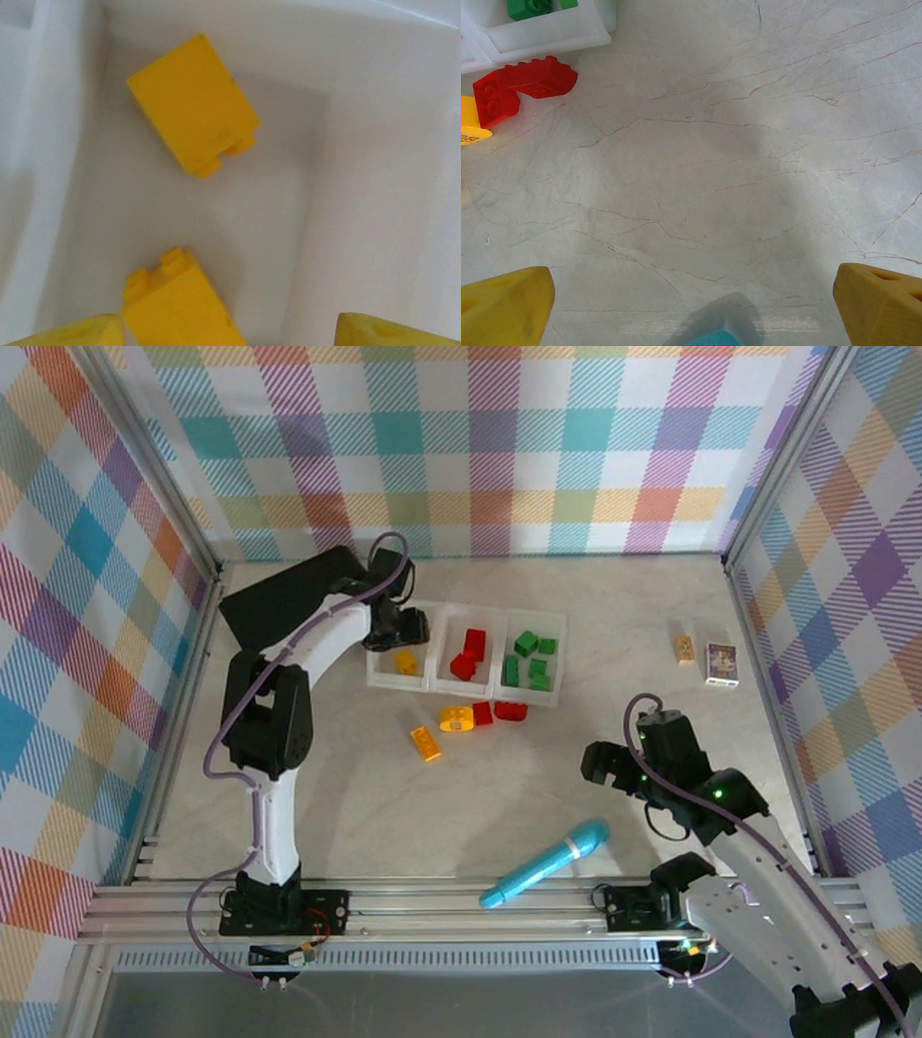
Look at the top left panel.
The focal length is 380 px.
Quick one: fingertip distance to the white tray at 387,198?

I estimate 2.5 inches.

